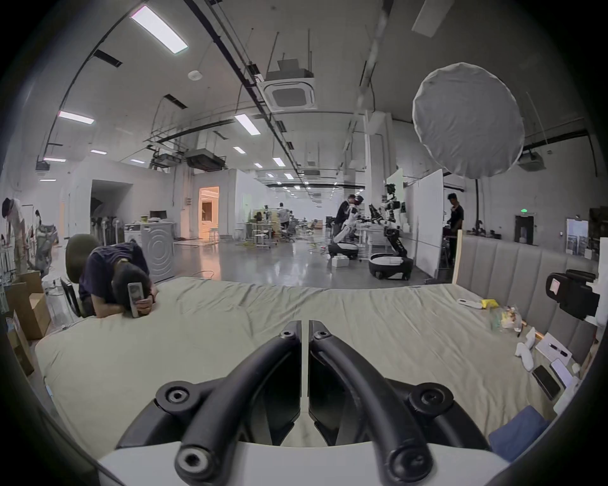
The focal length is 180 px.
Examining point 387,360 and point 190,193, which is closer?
point 387,360

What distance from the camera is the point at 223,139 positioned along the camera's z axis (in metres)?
6.29

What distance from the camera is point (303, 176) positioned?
7.42 meters

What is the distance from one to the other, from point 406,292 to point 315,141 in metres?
7.46

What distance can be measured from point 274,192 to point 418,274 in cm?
640.1

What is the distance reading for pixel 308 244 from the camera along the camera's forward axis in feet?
20.25

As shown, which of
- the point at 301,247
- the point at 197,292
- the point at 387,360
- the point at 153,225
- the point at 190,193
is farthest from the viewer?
the point at 190,193

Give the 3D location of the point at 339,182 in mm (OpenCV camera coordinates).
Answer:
(1508, -2640, 7364)

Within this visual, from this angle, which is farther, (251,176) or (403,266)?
(251,176)

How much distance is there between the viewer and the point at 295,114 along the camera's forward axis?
558.4 cm

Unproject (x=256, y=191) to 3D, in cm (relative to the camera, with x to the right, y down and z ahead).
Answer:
(-209.2, -229.4, 752.3)

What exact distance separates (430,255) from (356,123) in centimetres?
537.2

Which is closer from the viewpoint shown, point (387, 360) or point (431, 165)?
point (387, 360)

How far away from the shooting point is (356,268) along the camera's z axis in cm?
335.3

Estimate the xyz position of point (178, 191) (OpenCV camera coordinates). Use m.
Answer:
(-5.143, -2.152, 6.017)

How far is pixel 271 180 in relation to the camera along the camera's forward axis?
24.966 feet

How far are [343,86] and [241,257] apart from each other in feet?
18.18

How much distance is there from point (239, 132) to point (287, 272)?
593.7 cm

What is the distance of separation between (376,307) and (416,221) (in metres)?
3.20

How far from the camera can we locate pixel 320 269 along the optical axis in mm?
3381

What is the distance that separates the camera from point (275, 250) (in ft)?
17.06

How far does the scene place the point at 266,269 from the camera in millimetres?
3311

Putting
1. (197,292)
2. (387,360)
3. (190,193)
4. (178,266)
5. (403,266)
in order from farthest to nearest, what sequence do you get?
(190,193) → (178,266) → (403,266) → (197,292) → (387,360)
